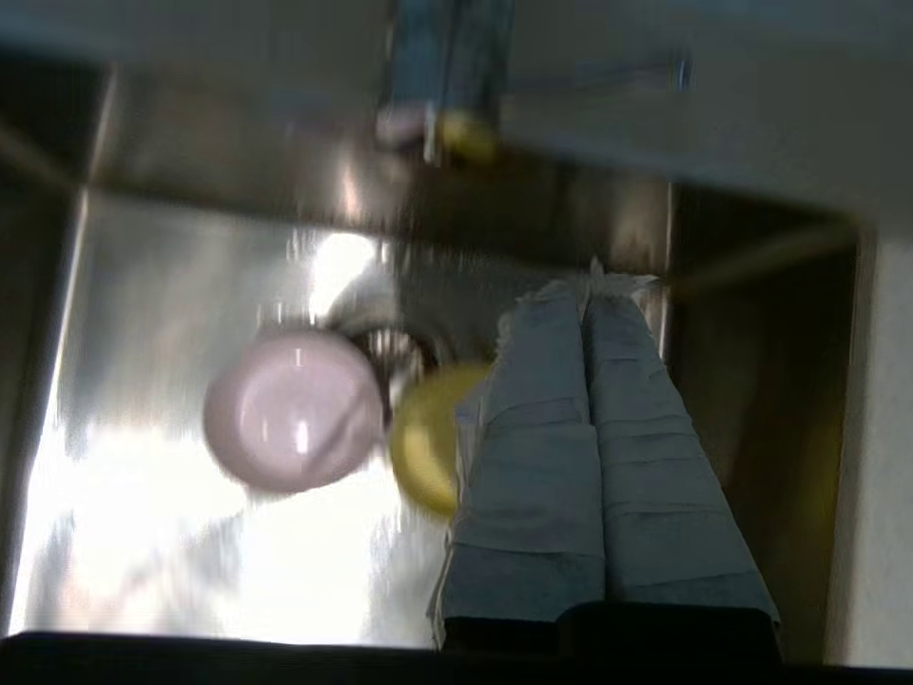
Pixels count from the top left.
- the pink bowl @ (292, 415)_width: 13.0 cm
